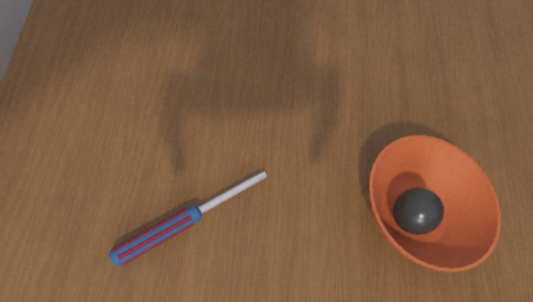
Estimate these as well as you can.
How far off is point column 189, row 259 from the screwdriver at column 171, row 225 in cm?
Answer:
3.2
What is the depth value of the ball at column 418, row 211 in cm?
Answer:
32.9
The bowl at column 458, row 193 and the screwdriver at column 171, row 225: which one is nearer to the camera?
Answer:
screwdriver
Let me know the depth of point column 384, row 137. Report lengths in cm.
Answer:
41.3
If I drew a straight line from point column 130, row 145 to the bowl at column 458, row 193, how long would it be in cm?
Answer:
31.4
What depth does the camera see point column 290, row 284 at in cm?
Answer:
31.9
Please report the distance between the lens and point column 198, row 234. Report lengths in cm.
Answer:
32.0
distance from camera to point column 366, row 58 in cm?
Answer:
45.8
